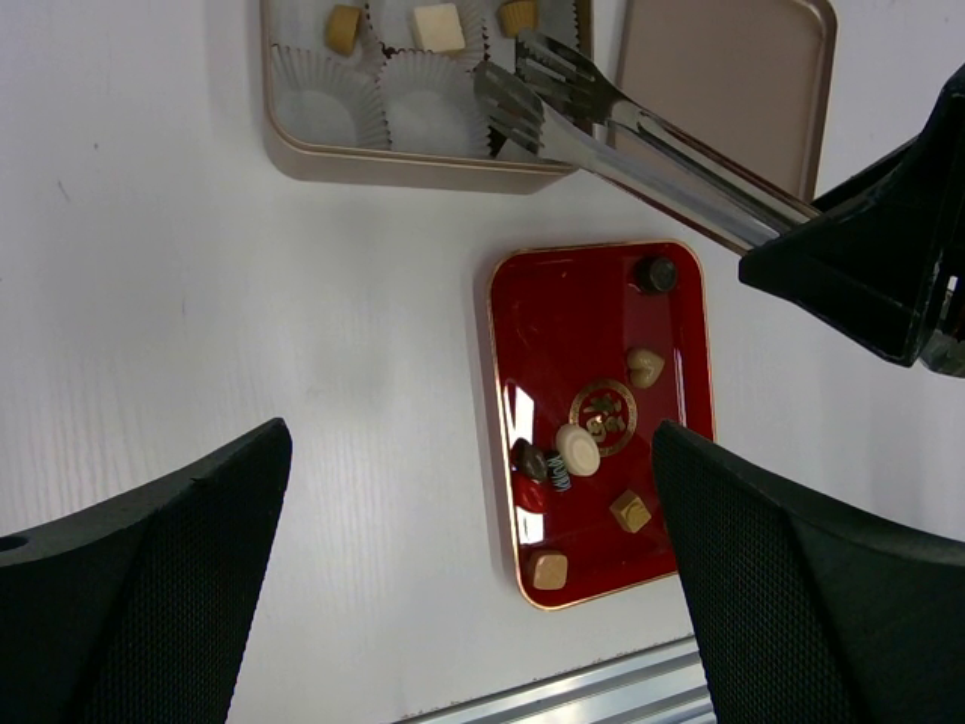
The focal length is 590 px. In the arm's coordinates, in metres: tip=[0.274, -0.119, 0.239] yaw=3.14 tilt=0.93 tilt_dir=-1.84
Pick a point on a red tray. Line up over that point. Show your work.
Red tray: at (567, 308)
Going straight down, the gripper lands at: (350, 397)
Gap right in the picture ≈ 0.147 m
Gap up in the picture ≈ 0.058 m
Picture right, in the arm's axes = (cos(yaw), sin(yaw)) = (cos(3.14), sin(3.14)) = (-1.000, 0.002)
Picture up, in the arm's axes = (-sin(yaw), cos(yaw)) = (-0.002, -1.000)
Move = gap right × picture right + gap up × picture up = 0.147 × (-1.000, 0.002) + 0.058 × (-0.002, -1.000) = (-0.147, -0.058) m
New position = tip + move = (0.274, -0.119) + (-0.147, -0.058) = (0.127, -0.177) m
Distance to move = √((-0.147)² + (-0.058)²) = 0.158 m
Lined up before the move (within 0.02 m)? 0.158 ≥ 0.02, so no
